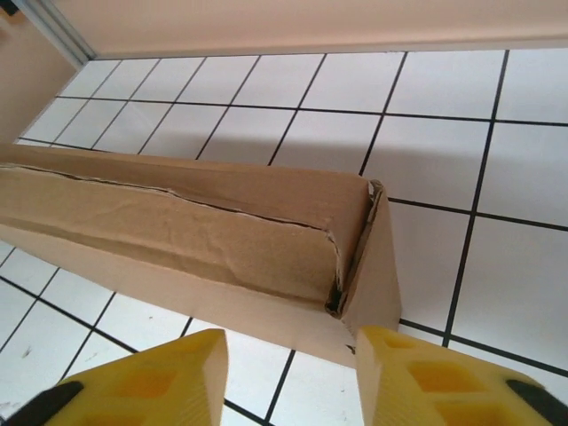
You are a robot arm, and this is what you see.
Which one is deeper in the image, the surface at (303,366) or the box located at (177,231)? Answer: The surface at (303,366).
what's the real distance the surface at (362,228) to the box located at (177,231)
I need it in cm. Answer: Roughly 7.8 cm.
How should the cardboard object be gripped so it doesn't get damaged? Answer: Grip it gently by its sides, since cardboard can crush or bend if squeezed too hard.
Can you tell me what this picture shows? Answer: A long brown cardboard box sits on a white tiled surface with dark lines, with two yellow gripper fingers at the bottom of the view.
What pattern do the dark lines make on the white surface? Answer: They form a grid of squares across the white surface.
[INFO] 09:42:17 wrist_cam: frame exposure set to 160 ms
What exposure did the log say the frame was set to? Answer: The log says the frame exposure was set to 160 ms.
